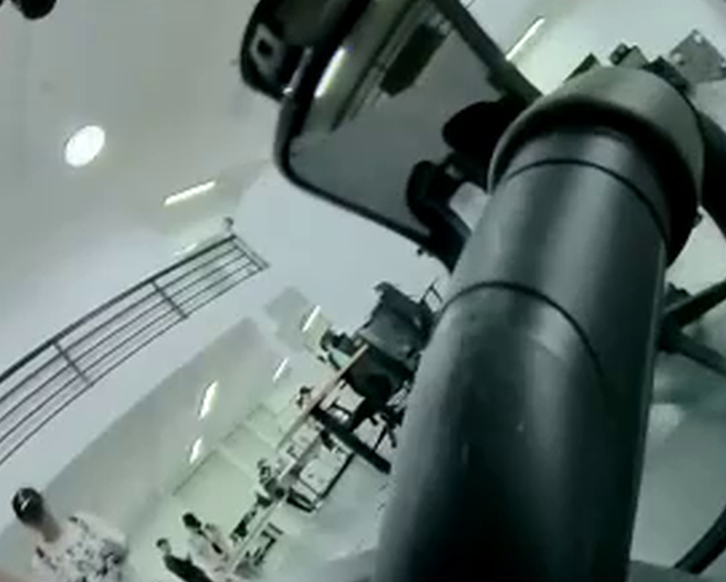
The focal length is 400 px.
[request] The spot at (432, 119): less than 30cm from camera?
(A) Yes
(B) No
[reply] (B) No
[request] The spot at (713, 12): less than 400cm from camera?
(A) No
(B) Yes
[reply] (B) Yes
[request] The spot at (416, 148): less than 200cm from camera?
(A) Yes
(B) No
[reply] (A) Yes
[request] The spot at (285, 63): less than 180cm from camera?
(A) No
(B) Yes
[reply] (B) Yes
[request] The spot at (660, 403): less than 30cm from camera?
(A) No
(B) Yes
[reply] (A) No
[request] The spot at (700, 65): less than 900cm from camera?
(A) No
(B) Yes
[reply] (B) Yes
